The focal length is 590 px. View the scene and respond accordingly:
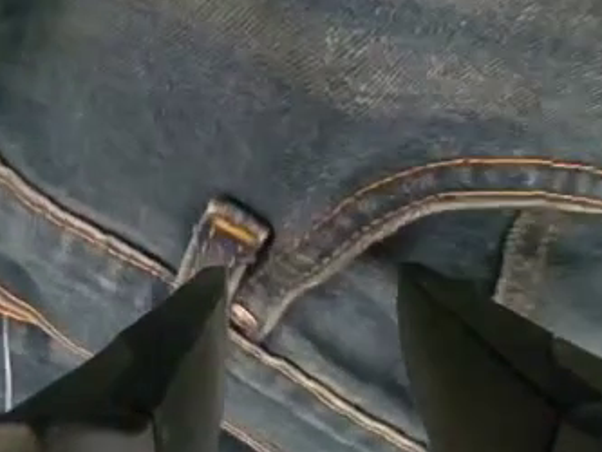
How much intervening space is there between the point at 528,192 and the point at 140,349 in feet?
0.21

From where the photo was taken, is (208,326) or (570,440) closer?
(570,440)

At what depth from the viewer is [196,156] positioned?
108mm

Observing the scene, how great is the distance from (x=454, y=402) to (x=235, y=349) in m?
0.05

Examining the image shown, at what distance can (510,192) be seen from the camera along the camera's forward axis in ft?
0.32

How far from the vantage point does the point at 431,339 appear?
0.302ft

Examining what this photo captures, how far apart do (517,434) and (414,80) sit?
0.05 meters

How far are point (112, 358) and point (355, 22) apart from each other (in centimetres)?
5.9

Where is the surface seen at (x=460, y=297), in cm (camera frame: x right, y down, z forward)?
(2.4, 1.1, 9.1)

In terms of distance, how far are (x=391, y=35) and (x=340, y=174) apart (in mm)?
25

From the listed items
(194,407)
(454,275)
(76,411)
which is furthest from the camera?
(454,275)

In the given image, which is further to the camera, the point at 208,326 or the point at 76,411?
the point at 208,326

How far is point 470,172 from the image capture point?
97mm

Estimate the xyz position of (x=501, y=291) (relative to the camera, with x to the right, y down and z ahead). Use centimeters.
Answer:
(3.5, 1.2, 10.8)

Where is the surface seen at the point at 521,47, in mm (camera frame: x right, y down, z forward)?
(32, -26, 86)

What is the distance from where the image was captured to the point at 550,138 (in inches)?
3.66

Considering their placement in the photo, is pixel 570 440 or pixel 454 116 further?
pixel 454 116

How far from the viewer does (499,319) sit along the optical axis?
0.08 metres

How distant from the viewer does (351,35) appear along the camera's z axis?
0.09m

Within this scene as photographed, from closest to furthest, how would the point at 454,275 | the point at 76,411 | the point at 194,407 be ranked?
the point at 76,411
the point at 194,407
the point at 454,275

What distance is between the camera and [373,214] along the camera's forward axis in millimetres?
104

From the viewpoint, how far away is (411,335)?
0.331ft

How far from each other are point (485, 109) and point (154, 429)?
6.6 cm
